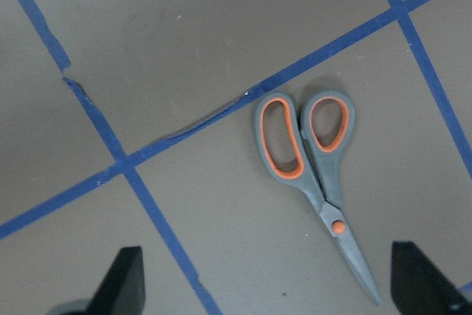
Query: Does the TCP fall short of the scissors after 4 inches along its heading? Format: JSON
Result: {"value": true}
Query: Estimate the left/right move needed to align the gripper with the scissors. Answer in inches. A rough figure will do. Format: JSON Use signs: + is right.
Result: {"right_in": 2}
